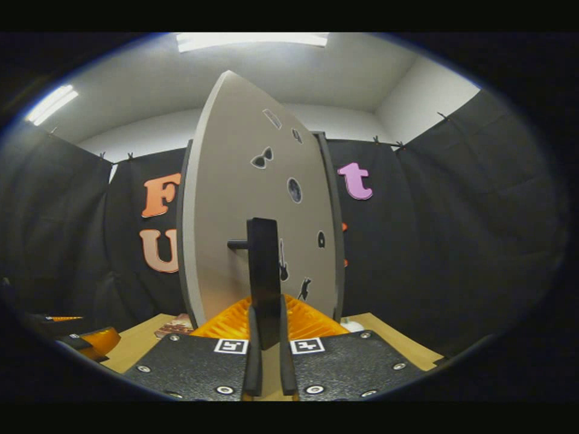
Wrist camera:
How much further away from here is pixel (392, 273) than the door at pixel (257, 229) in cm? 86.3 cm farther.
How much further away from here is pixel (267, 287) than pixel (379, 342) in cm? 6.1 cm farther.
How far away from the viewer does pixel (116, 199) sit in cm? It's 84.3 cm away.
